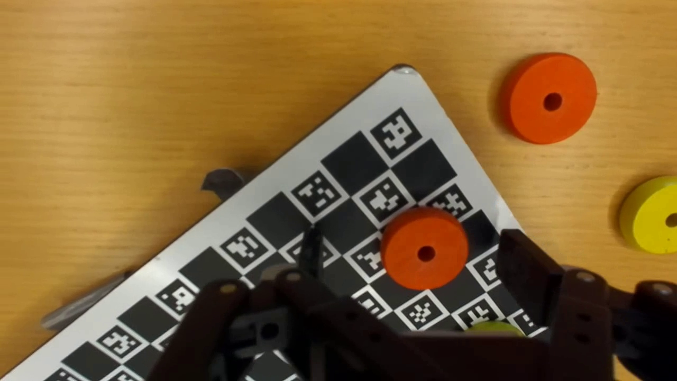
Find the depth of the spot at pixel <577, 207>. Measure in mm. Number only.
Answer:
185
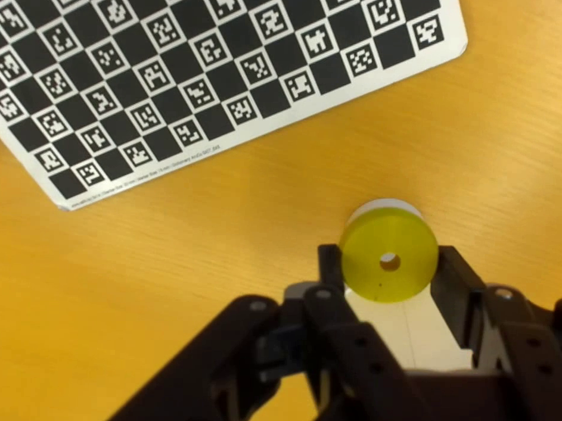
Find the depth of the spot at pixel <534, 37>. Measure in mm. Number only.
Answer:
247
